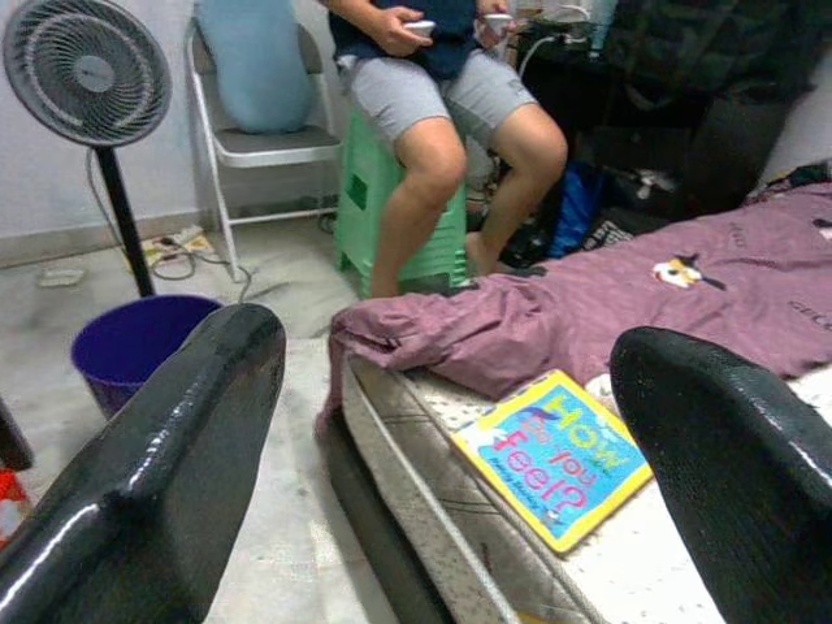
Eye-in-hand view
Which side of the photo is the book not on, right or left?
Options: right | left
left
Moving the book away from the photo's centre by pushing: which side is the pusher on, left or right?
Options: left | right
left
